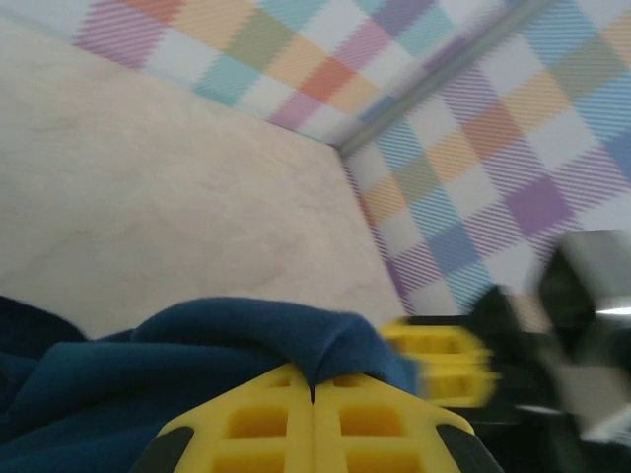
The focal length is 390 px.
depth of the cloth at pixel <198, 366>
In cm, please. 12.0 cm
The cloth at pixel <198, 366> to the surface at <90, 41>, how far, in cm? 52.9 cm
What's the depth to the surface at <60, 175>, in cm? 38.3 cm
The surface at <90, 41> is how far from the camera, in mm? 488 mm
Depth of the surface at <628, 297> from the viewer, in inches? 5.1 in
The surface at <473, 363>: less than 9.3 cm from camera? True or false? False
